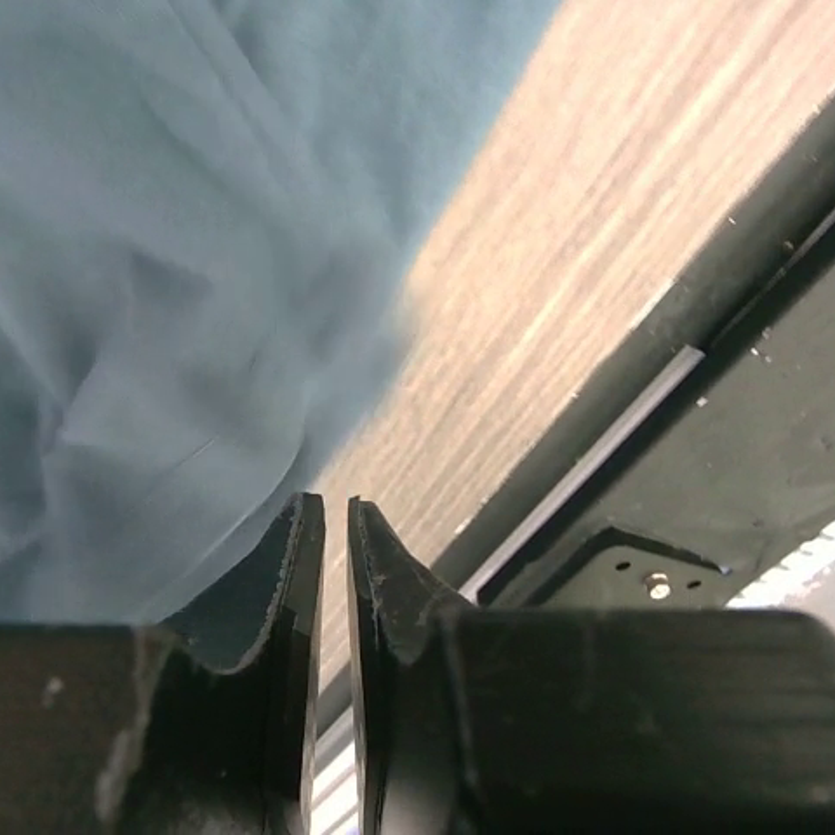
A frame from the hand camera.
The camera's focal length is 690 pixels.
Q1. Fingertips to the grey cloth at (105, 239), what's the distance, in cm? Answer in JSON.
A1. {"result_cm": 8.7}

